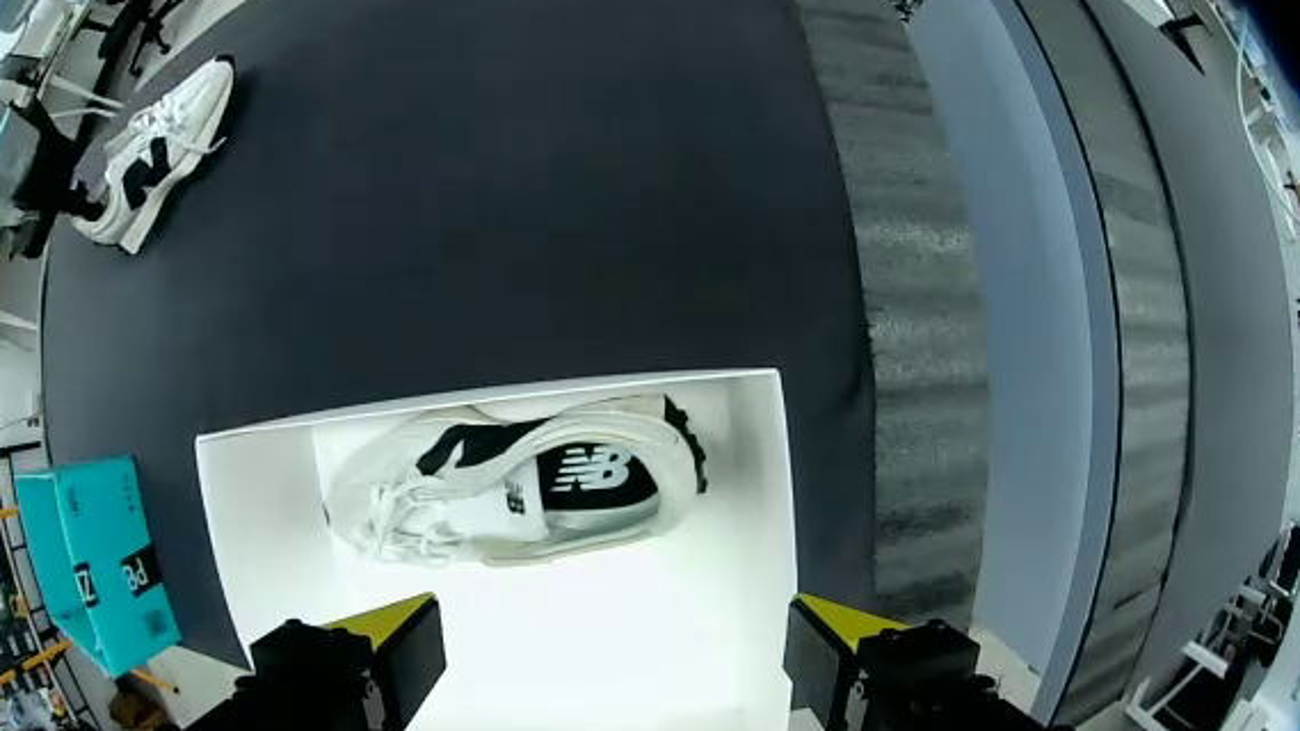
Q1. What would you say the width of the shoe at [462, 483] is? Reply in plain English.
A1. About 89 millimetres, judging by the image.

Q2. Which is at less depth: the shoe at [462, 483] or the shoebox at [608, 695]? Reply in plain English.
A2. The shoe is nearer.

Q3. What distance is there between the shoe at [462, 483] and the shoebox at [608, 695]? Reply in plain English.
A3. Around 240 millimetres.

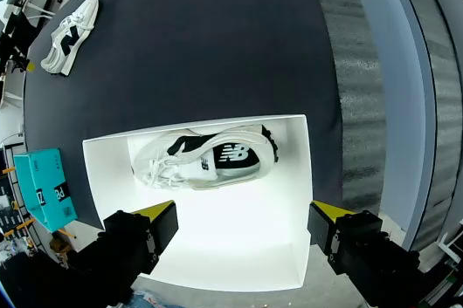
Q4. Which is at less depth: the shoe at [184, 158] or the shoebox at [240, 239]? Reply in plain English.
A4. The shoe is nearer.

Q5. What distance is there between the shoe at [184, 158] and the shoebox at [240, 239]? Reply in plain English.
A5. Around 240 millimetres.

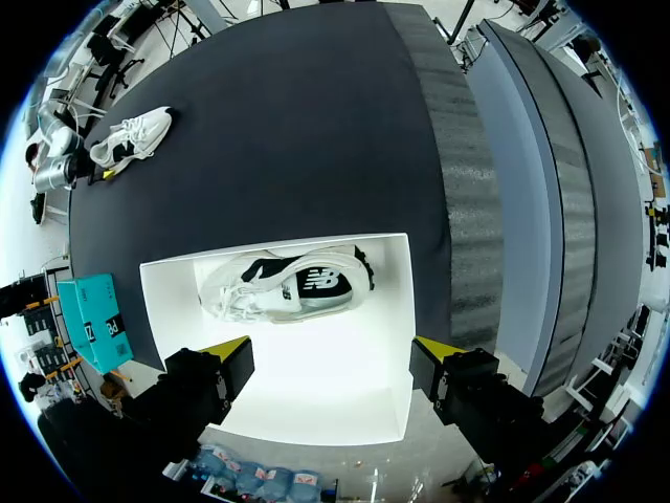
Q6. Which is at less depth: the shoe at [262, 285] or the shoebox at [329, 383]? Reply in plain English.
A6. The shoe is nearer.

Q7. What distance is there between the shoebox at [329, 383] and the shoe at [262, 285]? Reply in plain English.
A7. Around 239 millimetres.

